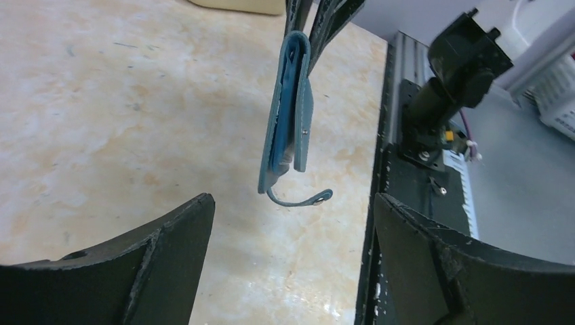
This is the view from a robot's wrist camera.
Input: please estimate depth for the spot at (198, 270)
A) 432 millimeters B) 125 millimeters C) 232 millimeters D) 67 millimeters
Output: B
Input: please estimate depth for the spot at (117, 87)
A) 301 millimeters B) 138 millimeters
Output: A
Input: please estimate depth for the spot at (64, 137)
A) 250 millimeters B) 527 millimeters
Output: A
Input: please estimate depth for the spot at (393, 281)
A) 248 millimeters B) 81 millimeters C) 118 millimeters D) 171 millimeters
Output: C
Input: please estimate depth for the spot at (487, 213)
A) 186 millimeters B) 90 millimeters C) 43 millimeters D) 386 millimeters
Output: D
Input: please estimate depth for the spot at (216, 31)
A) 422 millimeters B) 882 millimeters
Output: A
